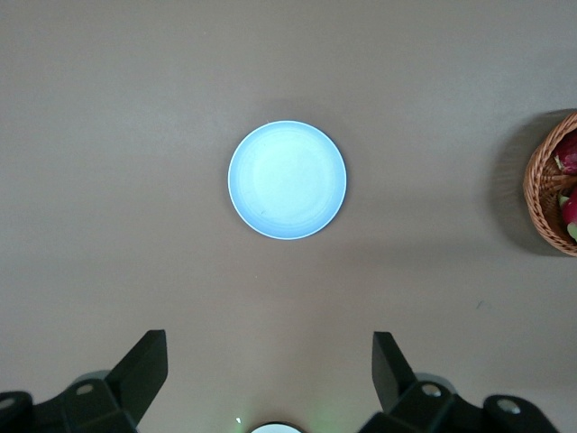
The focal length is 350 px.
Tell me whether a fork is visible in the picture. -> No, there is no fork in view.
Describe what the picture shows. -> A pale blue round plate sits on a plain grey surface, with a wicker basket of reddish-purple items partly in view at the right and dark gripper parts at the bottom.
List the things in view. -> In view are a light blue plate, a wicker basket holding reddish-purple items, a whitish rounded object at the bottom edge, and two black gripper parts.
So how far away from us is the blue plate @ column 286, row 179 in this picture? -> 604mm.
